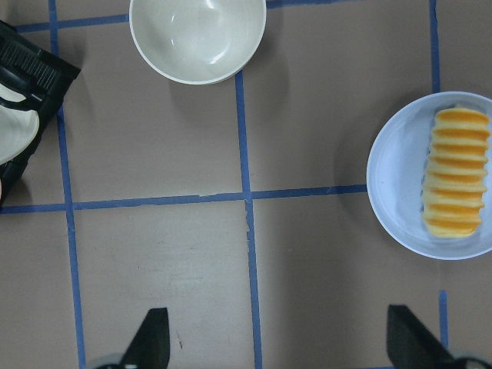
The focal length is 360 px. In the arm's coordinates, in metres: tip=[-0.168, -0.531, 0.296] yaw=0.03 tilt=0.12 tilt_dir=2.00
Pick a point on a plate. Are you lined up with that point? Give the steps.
Plate: at (400, 146)
Going straight down, the gripper lands at: (270, 229)
Gap right in the image ~ 0.164 m
Gap up in the image ~ 0.103 m
Image right, in the arm's axes = (cos(yaw), sin(yaw)) = (cos(0.03), sin(0.03)) = (1.000, 0.030)
Image up, in the arm's axes = (-sin(yaw), cos(yaw)) = (-0.030, 1.000)
Move = gap right * image right + gap up * image up = 0.164 * (1.000, 0.030) + 0.103 * (-0.030, 1.000) = (0.161, 0.108) m
New position = tip + move = (-0.168, -0.531) + (0.161, 0.108) = (-0.007, -0.423) m
Distance to move = sqrt(0.161**2 + 0.108**2) = 0.194 m
Lined up (within 0.02 m)? 0.194 >= 0.02, so no
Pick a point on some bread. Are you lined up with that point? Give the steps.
Bread: at (453, 188)
Going straight down, the gripper lands at: (270, 229)
Gap right in the image ~ 0.207 m
Gap up in the image ~ 0.050 m
Image right, in the arm's axes = (cos(yaw), sin(yaw)) = (cos(0.03), sin(0.03)) = (1.000, 0.030)
Image up, in the arm's axes = (-sin(yaw), cos(yaw)) = (-0.030, 1.000)
Move = gap right * image right + gap up * image up = 0.207 * (1.000, 0.030) + 0.050 * (-0.030, 1.000) = (0.205, 0.056) m
New position = tip + move = (-0.168, -0.531) + (0.205, 0.056) = (0.037, -0.475) m
Distance to move = sqrt(0.205**2 + 0.056**2) = 0.213 m
Lined up (within 0.02 m)? 0.213 >= 0.02, so no
